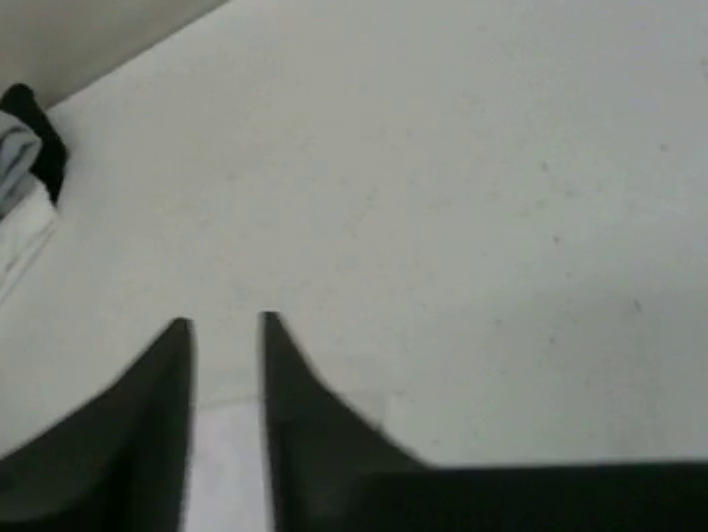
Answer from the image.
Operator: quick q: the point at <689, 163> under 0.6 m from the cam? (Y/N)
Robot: Y.
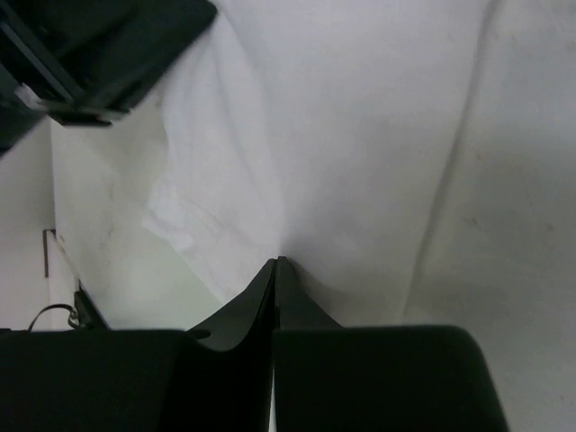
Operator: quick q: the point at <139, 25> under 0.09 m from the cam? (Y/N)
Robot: N.
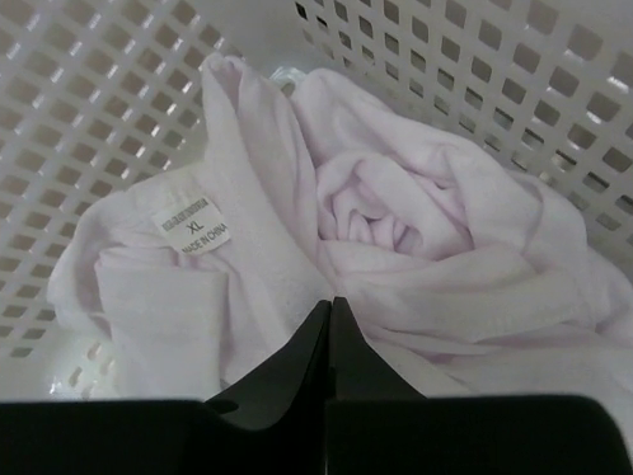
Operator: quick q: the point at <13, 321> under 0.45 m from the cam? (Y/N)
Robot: Y.
